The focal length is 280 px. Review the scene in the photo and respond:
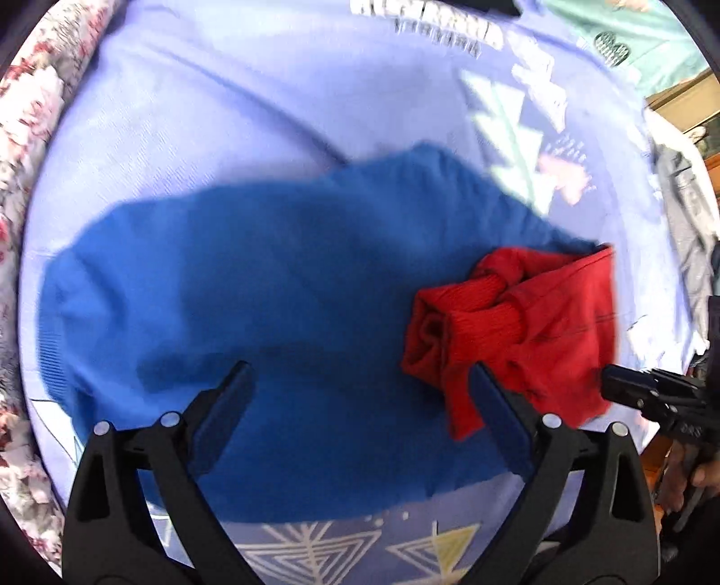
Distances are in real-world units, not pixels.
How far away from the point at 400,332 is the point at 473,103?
21.0cm

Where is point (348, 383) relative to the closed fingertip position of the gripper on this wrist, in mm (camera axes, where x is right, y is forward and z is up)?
(-6, 23, -19)

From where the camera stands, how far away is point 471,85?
7.54 inches

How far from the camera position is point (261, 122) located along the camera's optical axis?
0.153 m

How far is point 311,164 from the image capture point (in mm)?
160

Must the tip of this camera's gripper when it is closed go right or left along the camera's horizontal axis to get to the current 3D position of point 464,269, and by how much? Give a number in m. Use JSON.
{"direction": "right", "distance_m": 0.068}

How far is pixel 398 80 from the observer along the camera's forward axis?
175 millimetres

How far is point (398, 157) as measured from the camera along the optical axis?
16.6 centimetres

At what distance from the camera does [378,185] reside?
16.0 centimetres

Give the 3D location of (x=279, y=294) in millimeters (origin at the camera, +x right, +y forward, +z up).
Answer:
(-43, 146, -3)

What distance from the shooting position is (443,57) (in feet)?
0.603

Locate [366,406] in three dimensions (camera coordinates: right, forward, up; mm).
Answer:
(5, 155, -69)

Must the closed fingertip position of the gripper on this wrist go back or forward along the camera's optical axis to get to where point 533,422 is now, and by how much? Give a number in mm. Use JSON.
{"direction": "back", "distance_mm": 63}

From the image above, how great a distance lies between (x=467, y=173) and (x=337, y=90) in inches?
4.42

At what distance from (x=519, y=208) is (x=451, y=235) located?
0.075 m

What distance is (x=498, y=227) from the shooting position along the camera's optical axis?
178 millimetres

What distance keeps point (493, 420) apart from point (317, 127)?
0.190 meters

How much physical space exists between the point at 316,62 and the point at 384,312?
0.194 m

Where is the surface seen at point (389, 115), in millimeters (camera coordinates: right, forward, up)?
(22, 173, 126)

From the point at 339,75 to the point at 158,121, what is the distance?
0.463ft

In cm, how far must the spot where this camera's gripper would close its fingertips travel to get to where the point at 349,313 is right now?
3.2

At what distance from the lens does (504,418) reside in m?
0.079
